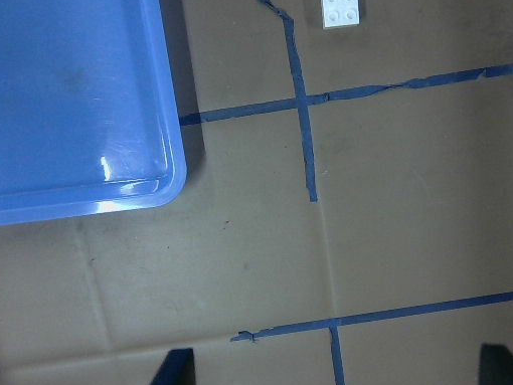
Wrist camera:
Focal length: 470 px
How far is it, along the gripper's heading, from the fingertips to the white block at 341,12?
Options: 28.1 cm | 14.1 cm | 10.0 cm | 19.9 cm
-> 28.1 cm
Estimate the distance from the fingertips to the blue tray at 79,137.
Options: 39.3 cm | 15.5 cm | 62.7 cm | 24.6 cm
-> 39.3 cm
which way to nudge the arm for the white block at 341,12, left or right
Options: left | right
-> right
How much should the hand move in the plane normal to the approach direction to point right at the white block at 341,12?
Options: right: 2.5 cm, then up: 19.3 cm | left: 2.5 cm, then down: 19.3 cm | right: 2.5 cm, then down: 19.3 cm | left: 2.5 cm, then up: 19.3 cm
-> right: 2.5 cm, then up: 19.3 cm
